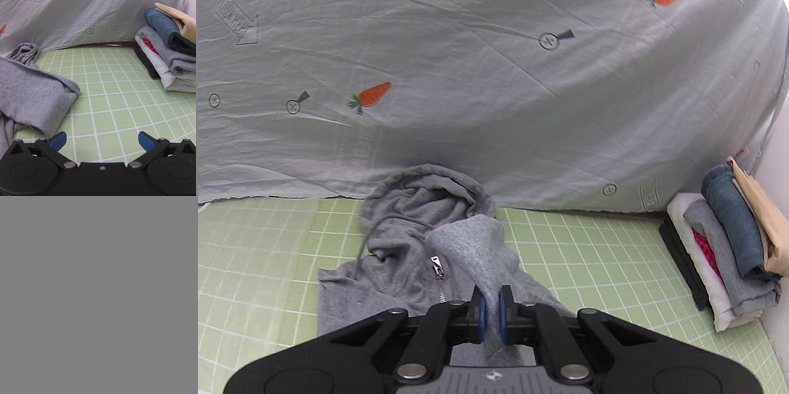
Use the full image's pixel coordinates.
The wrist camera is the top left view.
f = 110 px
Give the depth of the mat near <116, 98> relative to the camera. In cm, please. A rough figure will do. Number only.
25
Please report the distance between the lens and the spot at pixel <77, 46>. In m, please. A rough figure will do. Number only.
0.48
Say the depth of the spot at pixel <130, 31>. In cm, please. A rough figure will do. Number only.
43
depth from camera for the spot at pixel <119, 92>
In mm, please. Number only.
263
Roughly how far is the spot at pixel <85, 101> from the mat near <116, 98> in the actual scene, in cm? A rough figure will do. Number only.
7
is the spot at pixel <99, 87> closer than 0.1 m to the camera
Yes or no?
No.
